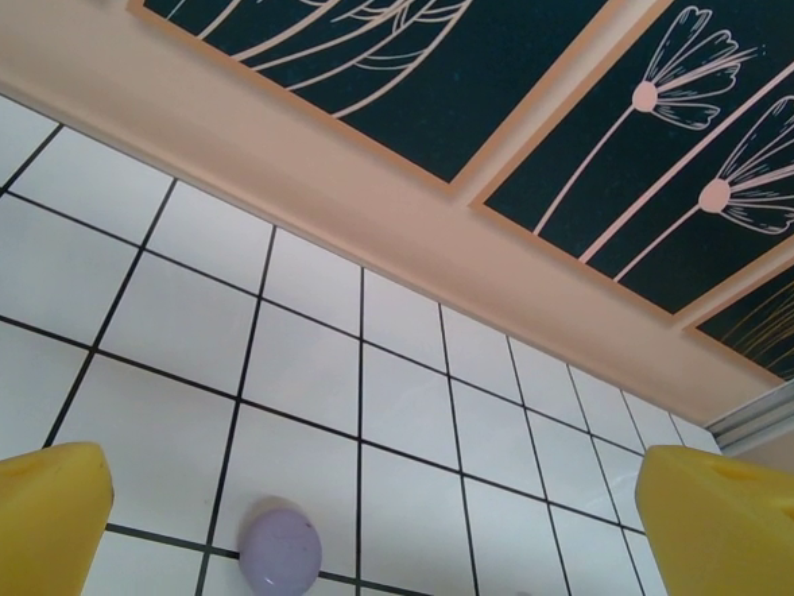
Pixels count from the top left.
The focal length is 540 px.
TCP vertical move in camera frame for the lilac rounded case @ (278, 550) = Down.
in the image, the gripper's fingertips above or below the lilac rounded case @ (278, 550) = Above.
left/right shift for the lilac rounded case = Left 2.1 inches.
